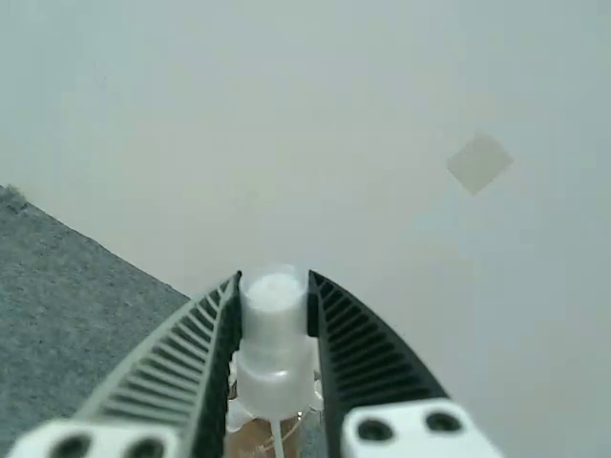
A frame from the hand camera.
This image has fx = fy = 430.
Comparing how far the spot at pixel x=297, y=168 and the spot at pixel x=76, y=308 are from the camera, the nearer is the spot at pixel x=76, y=308.
Judging by eye, the spot at pixel x=351, y=222 is 22 in from the camera.
Along the camera's viewing axis, the spot at pixel x=48, y=386 is 14 in out.
